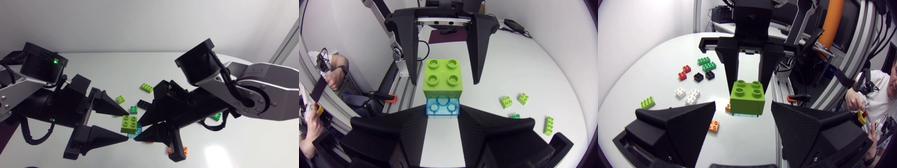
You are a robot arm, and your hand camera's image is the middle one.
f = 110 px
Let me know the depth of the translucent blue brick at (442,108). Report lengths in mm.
94 mm.

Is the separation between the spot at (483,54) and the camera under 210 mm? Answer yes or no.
Yes.

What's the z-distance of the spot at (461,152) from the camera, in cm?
22.2 cm.

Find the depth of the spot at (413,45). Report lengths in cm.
10.4 cm.

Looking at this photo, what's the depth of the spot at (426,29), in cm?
84.1 cm.

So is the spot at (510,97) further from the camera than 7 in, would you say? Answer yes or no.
Yes.

